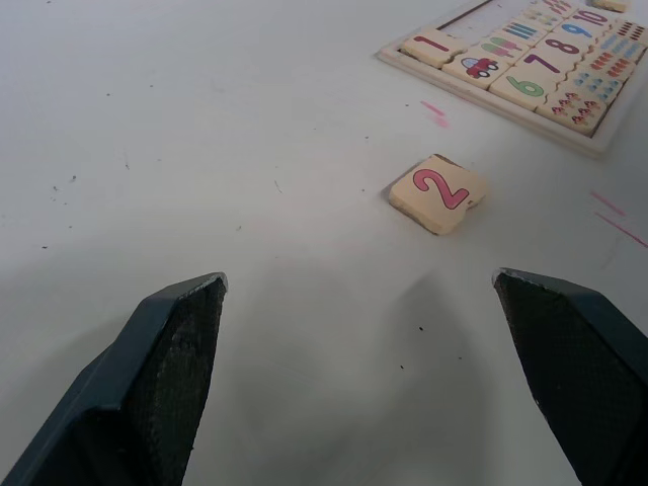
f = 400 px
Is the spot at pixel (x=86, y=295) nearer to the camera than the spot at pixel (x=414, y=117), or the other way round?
the spot at pixel (x=86, y=295)

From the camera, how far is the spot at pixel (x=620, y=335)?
6.4 centimeters

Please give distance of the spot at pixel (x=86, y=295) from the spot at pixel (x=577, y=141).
21.2 centimeters

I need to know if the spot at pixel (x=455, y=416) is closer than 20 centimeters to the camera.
yes

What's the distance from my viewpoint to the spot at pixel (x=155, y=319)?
6.9 centimeters

